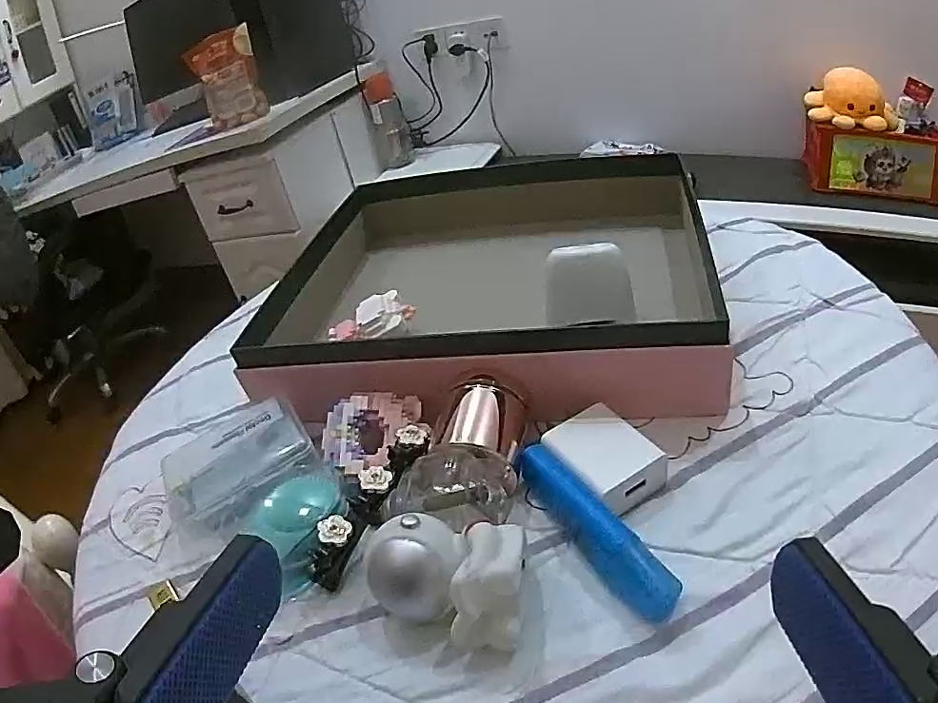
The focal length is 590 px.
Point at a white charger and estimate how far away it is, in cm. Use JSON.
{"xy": [606, 457], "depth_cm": 26.6}
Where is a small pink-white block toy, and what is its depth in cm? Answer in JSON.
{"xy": [372, 315], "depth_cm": 36.5}
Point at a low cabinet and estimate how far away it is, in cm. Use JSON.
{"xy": [867, 228], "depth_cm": 100.6}
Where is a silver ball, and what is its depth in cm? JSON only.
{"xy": [404, 562], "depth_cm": 21.7}
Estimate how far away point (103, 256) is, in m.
1.591
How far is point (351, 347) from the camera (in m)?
0.304
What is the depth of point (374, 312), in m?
0.366
